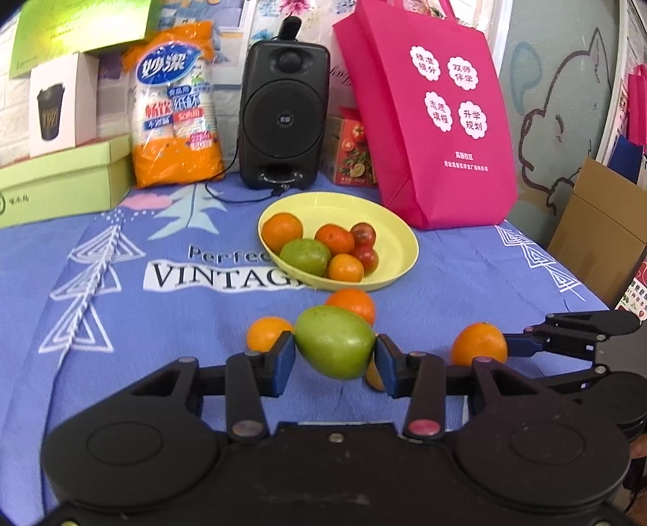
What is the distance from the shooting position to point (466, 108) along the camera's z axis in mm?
448

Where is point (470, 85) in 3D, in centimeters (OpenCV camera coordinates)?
(25.1, -33.6, 44.4)

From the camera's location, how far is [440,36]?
41.4cm

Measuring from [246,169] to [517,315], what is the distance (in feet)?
1.339

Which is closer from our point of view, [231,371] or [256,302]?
[231,371]

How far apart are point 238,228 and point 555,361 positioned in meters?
0.374

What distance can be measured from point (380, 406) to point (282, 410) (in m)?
0.064

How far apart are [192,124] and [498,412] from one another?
1.561ft

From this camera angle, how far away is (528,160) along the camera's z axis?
77.1 centimetres

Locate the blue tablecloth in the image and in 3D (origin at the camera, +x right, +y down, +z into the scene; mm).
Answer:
(121,324), at (-167, 45, 192)

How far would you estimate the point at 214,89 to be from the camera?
42.7 cm

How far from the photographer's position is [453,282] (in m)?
0.325

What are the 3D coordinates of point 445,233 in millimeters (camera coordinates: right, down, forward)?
(165, -50, 425)

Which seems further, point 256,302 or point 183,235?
point 183,235

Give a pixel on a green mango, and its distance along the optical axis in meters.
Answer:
(335,342), 0.134 meters

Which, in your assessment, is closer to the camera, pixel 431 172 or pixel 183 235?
pixel 183 235

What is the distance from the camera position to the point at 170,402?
0.064 meters

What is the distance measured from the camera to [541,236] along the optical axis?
3.407 feet

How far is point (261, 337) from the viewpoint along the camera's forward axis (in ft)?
0.645
